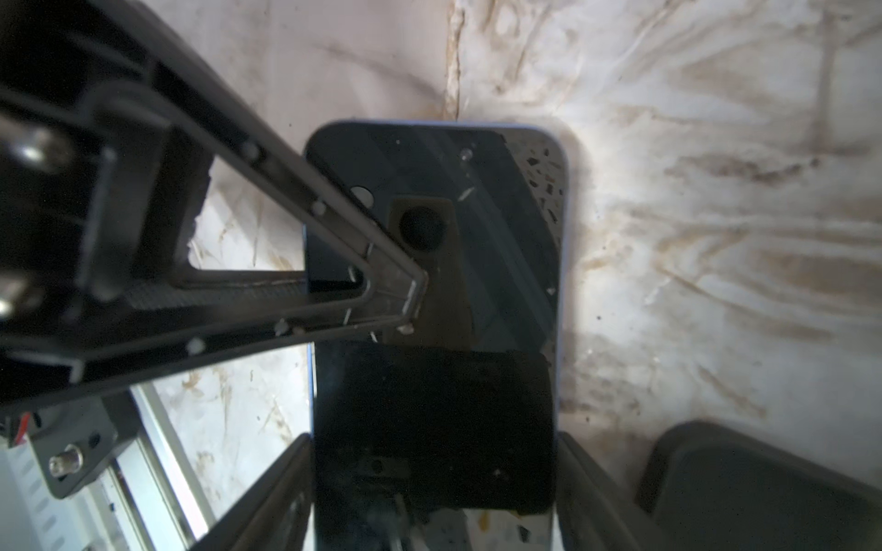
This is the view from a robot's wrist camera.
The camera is 10cm above the work surface.
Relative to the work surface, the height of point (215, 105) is 6cm.
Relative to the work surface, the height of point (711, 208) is 0cm.
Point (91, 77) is 8cm above the work surface.
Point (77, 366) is 7cm above the work surface.
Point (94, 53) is 8cm above the work surface.
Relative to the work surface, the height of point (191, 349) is 6cm.
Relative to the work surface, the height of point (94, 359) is 7cm.
